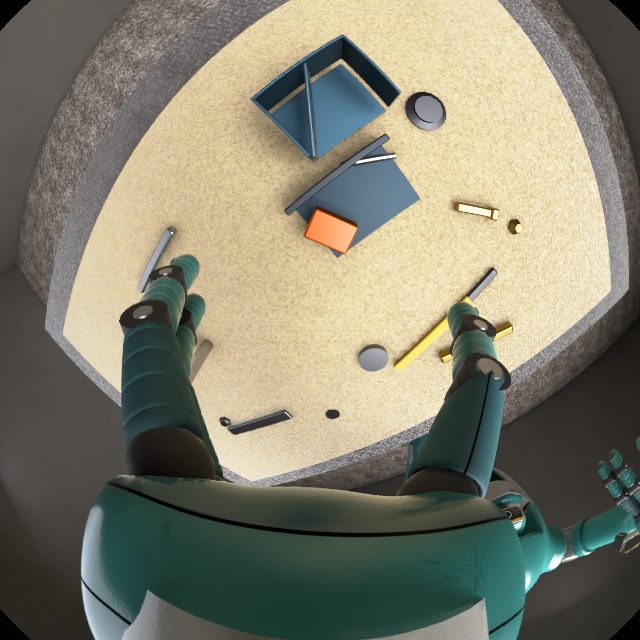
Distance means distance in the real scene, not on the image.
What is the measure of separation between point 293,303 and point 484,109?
35.2 cm

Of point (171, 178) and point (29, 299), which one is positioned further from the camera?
point (29, 299)

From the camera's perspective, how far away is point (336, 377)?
0.401 m

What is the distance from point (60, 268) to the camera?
0.327m

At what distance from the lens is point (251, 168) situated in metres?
0.251

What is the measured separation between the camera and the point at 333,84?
0.634 feet

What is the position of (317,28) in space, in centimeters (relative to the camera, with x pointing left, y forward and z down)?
(0.3, 15.5, -32.2)

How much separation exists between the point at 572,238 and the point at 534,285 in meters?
0.107

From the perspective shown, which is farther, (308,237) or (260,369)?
(260,369)

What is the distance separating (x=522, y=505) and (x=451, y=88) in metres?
0.861

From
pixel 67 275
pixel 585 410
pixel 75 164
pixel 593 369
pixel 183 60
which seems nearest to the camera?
pixel 183 60

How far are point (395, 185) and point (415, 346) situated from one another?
8.63 inches

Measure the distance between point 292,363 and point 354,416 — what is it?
164 millimetres

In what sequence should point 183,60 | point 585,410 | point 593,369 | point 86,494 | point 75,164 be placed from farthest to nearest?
1. point 593,369
2. point 585,410
3. point 86,494
4. point 75,164
5. point 183,60

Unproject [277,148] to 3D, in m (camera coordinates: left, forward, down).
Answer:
(0.046, 0.238, -0.187)

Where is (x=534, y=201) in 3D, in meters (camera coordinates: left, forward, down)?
(-0.285, 0.236, -0.157)

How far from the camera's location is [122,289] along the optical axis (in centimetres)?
33.8

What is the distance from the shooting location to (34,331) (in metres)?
1.090

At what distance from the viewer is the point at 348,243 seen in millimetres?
265

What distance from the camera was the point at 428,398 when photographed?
42.0 cm

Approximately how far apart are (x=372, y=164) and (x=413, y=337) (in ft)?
0.776

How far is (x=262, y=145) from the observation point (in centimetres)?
23.7

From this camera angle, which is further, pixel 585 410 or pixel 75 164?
pixel 585 410
